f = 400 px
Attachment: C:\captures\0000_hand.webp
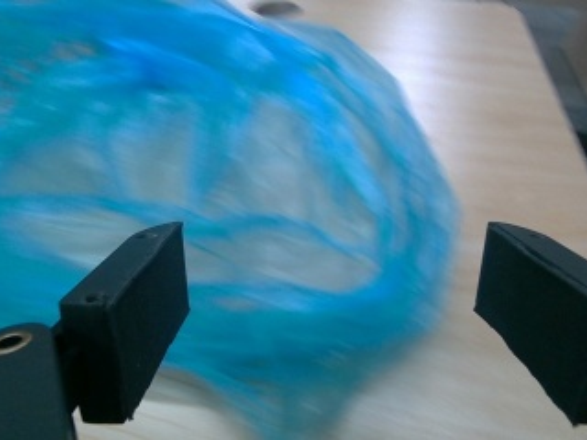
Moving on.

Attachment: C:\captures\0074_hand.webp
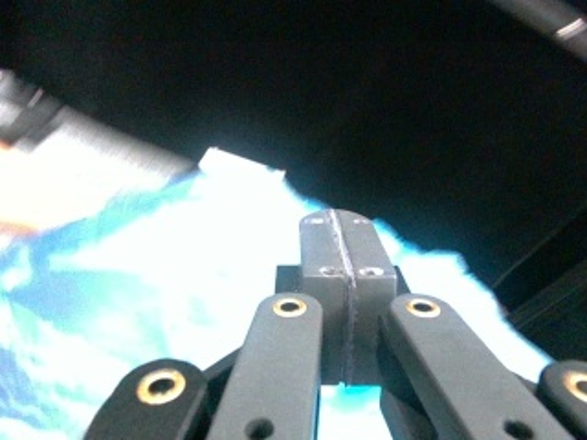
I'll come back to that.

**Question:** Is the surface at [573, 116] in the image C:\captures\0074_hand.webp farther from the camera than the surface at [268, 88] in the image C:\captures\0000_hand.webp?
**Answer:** Yes.

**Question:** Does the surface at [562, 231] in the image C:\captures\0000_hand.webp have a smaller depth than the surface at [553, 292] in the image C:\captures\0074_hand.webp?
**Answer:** Yes.

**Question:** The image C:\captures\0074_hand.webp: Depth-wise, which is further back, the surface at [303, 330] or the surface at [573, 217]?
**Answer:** The surface at [573, 217].

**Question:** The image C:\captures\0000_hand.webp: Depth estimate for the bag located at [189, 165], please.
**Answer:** Around 23.8cm.

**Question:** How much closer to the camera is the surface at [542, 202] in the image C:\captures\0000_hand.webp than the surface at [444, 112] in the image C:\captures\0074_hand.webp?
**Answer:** 81.7cm.

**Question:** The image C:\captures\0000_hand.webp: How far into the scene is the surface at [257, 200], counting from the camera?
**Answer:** Around 21.9cm.

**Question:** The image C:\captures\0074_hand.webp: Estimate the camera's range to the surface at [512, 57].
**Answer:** Around 95.1cm.

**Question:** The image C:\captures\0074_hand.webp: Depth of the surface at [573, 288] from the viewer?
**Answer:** Around 133.5cm.

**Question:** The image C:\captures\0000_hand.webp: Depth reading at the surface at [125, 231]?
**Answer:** Around 20.4cm.

